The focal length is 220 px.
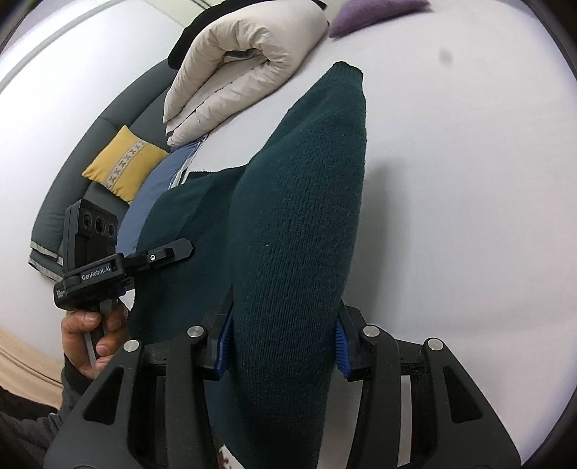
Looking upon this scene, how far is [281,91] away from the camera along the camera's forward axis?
1.928 ft

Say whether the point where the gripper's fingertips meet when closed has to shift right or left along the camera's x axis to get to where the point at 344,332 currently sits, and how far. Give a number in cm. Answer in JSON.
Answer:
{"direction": "right", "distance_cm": 2.3}

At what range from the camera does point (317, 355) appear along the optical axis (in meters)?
0.080

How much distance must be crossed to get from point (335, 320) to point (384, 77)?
0.393 metres

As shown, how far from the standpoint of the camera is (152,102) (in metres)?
1.222

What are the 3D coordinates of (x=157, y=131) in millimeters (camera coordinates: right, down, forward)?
(-872, -683, 1226)

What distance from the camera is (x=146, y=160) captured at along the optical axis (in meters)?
1.046

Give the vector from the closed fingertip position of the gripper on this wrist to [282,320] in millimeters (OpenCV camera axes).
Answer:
(-2, -2, -49)

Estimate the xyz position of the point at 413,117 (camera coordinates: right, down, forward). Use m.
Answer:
(0.158, -0.138, 0.209)

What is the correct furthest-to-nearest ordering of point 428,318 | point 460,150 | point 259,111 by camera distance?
point 259,111, point 460,150, point 428,318

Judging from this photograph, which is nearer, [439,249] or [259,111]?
[439,249]

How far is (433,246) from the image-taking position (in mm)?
142

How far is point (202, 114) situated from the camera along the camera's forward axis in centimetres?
83.5

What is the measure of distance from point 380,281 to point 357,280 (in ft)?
0.068

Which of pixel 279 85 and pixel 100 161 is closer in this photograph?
pixel 279 85

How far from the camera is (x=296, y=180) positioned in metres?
0.091

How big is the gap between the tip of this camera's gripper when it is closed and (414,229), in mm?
118

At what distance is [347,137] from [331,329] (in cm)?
9.0

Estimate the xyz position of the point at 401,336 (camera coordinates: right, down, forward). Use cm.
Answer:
(8.5, 7.7, 13.0)

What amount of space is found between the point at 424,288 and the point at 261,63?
2.566ft

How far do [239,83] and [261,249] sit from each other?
0.799 m

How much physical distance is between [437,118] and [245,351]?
0.917 feet

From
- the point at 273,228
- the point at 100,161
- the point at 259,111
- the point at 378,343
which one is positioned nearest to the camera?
the point at 378,343

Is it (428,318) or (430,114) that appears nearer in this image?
(428,318)

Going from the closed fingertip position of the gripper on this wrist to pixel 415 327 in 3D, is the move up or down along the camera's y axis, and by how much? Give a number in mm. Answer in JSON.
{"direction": "down", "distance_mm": 32}

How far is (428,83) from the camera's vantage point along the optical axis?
20.9 cm

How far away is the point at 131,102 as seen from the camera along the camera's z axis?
111.2 centimetres
